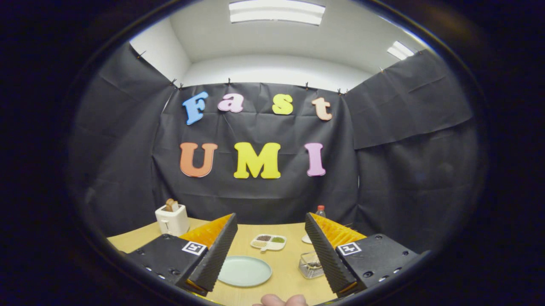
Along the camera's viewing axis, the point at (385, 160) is 81.8cm out.
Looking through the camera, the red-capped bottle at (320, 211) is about 54.7cm away.
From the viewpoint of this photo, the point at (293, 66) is 162.9cm away.
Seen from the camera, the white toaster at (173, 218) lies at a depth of 40.2cm.
